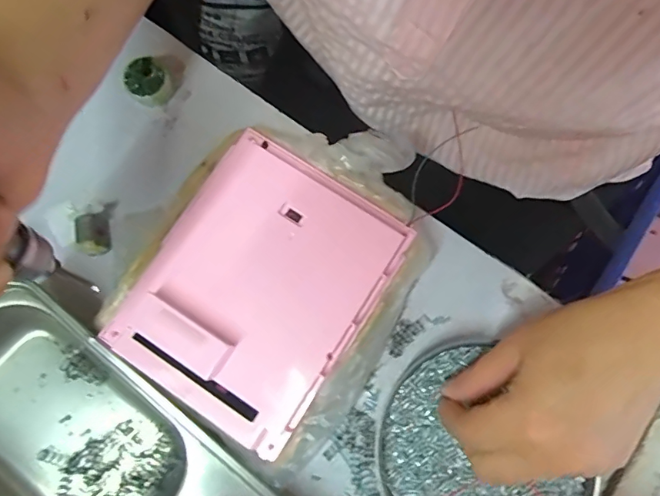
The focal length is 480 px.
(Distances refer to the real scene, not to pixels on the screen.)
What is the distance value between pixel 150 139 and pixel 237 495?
0.26 m

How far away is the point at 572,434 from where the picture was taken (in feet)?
0.75

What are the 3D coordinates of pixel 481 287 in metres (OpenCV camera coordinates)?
(0.108, 0.028, 0.338)

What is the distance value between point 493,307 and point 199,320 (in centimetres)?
20.1

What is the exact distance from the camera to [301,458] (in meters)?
0.28

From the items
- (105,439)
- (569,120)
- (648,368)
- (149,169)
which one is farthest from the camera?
(149,169)

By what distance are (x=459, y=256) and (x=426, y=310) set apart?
0.05 m

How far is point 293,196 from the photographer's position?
0.970 ft

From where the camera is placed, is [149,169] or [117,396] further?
[149,169]

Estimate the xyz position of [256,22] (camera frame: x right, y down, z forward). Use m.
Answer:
(-0.127, -0.388, 0.822)

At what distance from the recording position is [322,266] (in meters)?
0.29

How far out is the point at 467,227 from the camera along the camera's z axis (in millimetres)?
398

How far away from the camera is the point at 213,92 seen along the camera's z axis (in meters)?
0.36

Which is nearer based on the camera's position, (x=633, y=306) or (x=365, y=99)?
(x=633, y=306)

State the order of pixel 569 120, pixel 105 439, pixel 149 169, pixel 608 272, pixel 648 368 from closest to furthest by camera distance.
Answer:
pixel 648 368 < pixel 569 120 < pixel 105 439 < pixel 149 169 < pixel 608 272

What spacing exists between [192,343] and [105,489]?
0.12 meters

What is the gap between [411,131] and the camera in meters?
0.38

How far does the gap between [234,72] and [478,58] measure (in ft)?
2.67

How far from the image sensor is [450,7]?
9.40 inches

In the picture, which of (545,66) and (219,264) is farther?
(219,264)

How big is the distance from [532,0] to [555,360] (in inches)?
6.73

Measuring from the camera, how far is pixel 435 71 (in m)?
0.27

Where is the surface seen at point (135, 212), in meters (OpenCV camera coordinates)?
(-0.140, -0.026, 0.342)
